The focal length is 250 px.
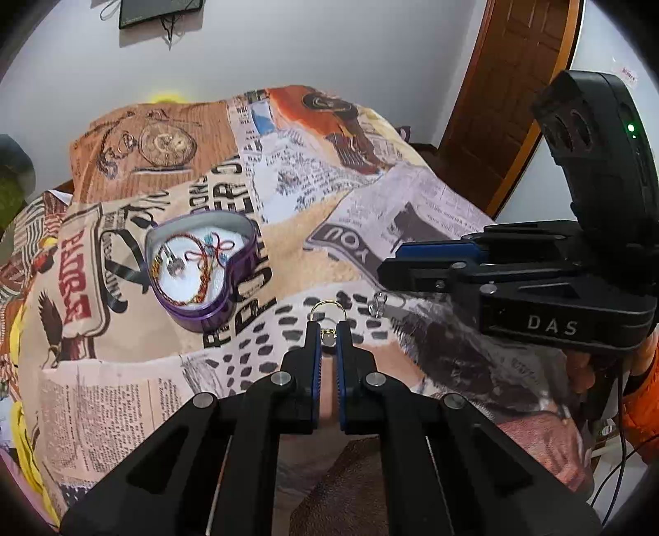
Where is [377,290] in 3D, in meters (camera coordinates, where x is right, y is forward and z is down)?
(0.035, 0.184, 0.019)

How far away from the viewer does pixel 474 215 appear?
32.2cm

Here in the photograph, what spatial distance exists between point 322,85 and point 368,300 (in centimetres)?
151.3

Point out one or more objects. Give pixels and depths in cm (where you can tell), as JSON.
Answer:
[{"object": "silver ring", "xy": [377, 302]}, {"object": "wooden door", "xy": [506, 95], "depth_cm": 116.5}, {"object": "gold ring", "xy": [328, 307]}, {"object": "purple heart-shaped tin", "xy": [214, 311], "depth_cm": 16.3}]

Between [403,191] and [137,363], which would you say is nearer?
[137,363]

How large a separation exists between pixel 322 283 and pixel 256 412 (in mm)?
115

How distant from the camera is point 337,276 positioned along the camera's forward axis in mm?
177

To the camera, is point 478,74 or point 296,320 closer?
point 296,320

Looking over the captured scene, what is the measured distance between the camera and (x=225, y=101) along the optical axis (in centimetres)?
60.2

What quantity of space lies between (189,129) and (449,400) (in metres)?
0.63

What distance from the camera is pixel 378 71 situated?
4.158ft

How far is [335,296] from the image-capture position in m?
0.17

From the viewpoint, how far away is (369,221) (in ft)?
0.74

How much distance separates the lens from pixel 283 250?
220mm

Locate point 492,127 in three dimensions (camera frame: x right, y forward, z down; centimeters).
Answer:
(121.4, 139.6, -103.1)

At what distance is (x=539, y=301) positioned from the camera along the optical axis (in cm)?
6.2

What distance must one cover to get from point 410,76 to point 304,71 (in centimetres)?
81.3

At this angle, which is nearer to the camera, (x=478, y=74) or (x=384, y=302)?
(x=384, y=302)
